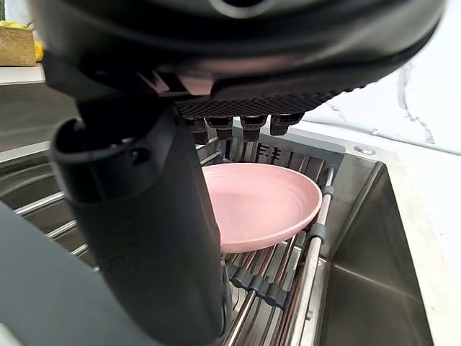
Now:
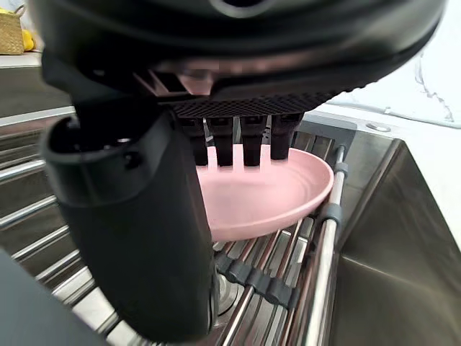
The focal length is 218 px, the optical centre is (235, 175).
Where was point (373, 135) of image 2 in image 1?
[359, 158]
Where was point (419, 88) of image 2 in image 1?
[403, 113]
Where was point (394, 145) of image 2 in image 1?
[377, 167]
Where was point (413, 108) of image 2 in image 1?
[398, 130]
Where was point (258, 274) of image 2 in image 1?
[260, 280]
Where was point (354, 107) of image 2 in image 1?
[345, 128]
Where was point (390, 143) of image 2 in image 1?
[373, 166]
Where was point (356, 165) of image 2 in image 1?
[344, 183]
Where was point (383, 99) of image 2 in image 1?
[371, 121]
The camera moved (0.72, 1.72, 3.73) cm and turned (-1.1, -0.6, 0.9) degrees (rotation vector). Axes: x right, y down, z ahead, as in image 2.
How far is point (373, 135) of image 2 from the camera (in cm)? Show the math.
Same point in image 1: (359, 158)
Lens distortion: small
Corrected for the turn = (359, 158) rotated by (1.1, 0.6, -0.9) degrees = (362, 152)
Disparity in y = 152 - 135 = 17 px
Pixels from centre = 152 - 175 = -23 px
Depth = (focal length * move down - pixels from centre * move ahead) / disparity = (218 * 1.72 - (-23) * 3.73) / 17 = (374.96 - (-85.79)) / 17 = 460.75 / 17 = 27.1 cm
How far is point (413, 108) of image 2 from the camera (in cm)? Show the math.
Same point in image 1: (398, 130)
Lens distortion: small
Corrected for the turn = (398, 130) rotated by (1.1, 0.6, -0.9) degrees = (402, 123)
Disparity in y = 123 - 108 = 15 px
Pixels from centre = 123 - 175 = -52 px
Depth = (focal length * move down - pixels from centre * move ahead) / disparity = (218 * 1.72 - (-52) * 3.73) / 15 = (374.96 - (-193.96)) / 15 = 568.92 / 15 = 37.9 cm
